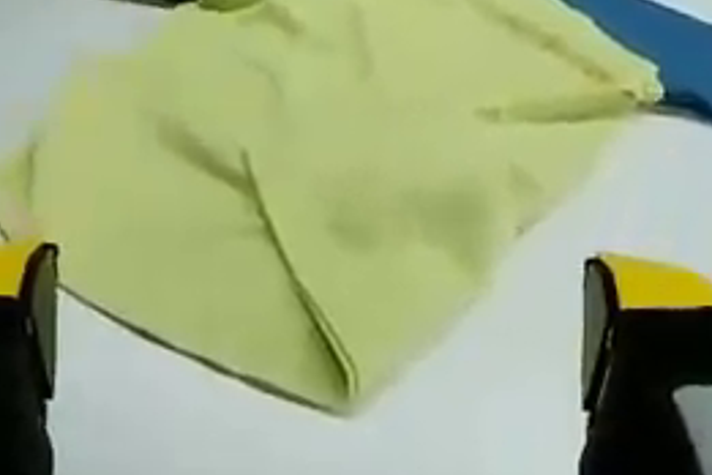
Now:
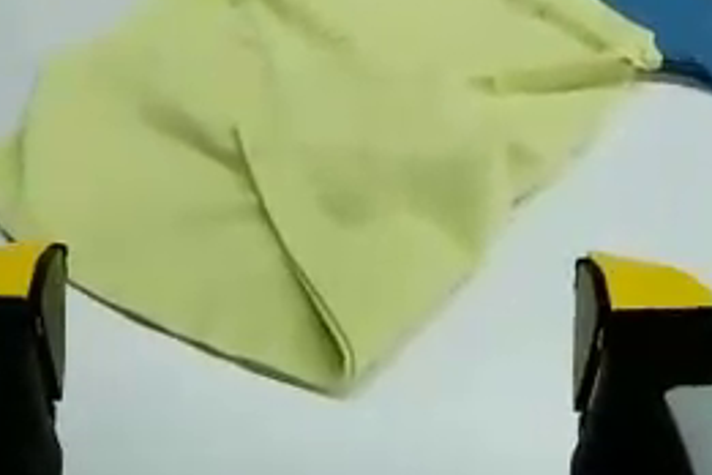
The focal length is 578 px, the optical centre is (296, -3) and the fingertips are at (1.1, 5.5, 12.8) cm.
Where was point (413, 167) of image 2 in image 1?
[418, 193]
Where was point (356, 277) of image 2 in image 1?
[361, 299]
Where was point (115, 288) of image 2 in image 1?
[120, 302]
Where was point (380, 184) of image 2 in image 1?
[386, 209]
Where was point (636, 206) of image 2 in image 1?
[639, 237]
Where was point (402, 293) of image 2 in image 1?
[406, 316]
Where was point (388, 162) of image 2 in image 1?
[394, 187]
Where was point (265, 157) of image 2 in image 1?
[273, 180]
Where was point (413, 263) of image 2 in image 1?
[417, 287]
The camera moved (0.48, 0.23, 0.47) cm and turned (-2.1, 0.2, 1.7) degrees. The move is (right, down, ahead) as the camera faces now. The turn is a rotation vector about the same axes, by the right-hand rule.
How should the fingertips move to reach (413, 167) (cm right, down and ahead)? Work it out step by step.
Match in image 1: (418, 193)
Lens distortion: small
Corrected for the turn = (418, 193) rotated by (2.1, -0.2, -1.7) degrees = (420, 166)
Shift in x = 420 - 413 = 7 px, too small to triangulate
Depth by eye ≈ 24.9 cm
Right of the camera ≈ 5.3 cm
Down from the camera ≈ 7.7 cm
From the fingertips = (right, down, depth) - fingertips = (5.3, 7.7, 24.9) - (1.1, 5.5, 12.8) = (4.2, 2.2, 12.1) cm
If I closed now, would that point be between the fingertips? no
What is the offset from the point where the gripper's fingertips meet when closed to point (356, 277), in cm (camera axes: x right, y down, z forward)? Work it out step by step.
Match in image 1: (361, 299)
Lens distortion: too large to triangulate
Depth by eye ≈ 20.0 cm
Right of the camera ≈ 2.3 cm
Down from the camera ≈ 10.6 cm
From the fingertips = (right, down, depth) - fingertips = (2.3, 10.6, 20.0) - (1.1, 5.5, 12.8) = (1.2, 5.1, 7.2) cm
If I closed now, would that point be between the fingertips? no
